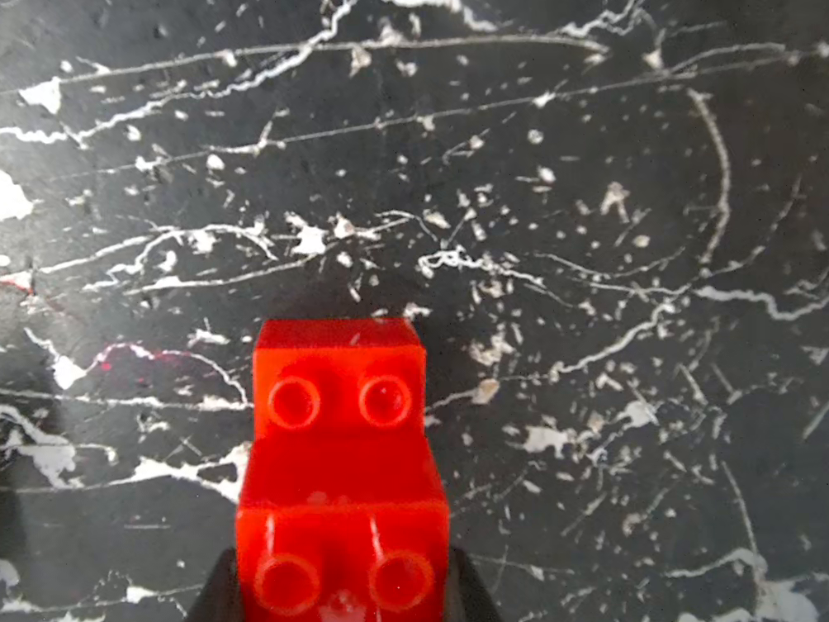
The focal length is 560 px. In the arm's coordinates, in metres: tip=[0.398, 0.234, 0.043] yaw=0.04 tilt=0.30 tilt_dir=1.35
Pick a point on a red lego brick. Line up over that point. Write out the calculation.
Red lego brick: at (337, 373)
Going straight down, the gripper lands at: (353, 580)
Error right in the picture ≈ -0.003 m
Error up in the picture ≈ 0.032 m
Picture right, in the arm's axes = (cos(yaw), sin(yaw)) = (cos(0.04), sin(0.04)) = (0.999, 0.040)
Picture up, in the arm's axes = (-sin(yaw), cos(yaw)) = (-0.040, 0.999)
Move = error right × picture right + error up × picture up = -0.003 × (0.999, 0.040) + 0.032 × (-0.040, 0.999) = (-0.004, 0.032) m
Target = tip + move = (0.398, 0.234) + (-0.004, 0.032) = (0.394, 0.266) m
Distance to move = √((-0.004)² + 0.032²) = 0.032 m
Lined up already (within 0.02 m)? 0.032 ≥ 0.02, so no
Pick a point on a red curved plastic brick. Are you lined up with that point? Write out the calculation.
Red curved plastic brick: at (343, 518)
Going straight down, the gripper lands at: (353, 580)
Error right in the picture ≈ -0.002 m
Error up in the picture ≈ 0.019 m
Picture right, in the arm's axes = (cos(yaw), sin(yaw)) = (cos(0.04), sin(0.04)) = (0.999, 0.040)
Picture up, in the arm's axes = (-sin(yaw), cos(yaw)) = (-0.040, 0.999)
Move = error right × picture right + error up × picture up = -0.002 × (0.999, 0.040) + 0.019 × (-0.040, 0.999) = (-0.003, 0.019) m
Target = tip + move = (0.398, 0.234) + (-0.003, 0.019) = (0.395, 0.253) m
Distance to move = √((-0.003)² + 0.019²) = 0.019 m
Lined up (within 0.02 m)? 0.019 < 0.02, so yes
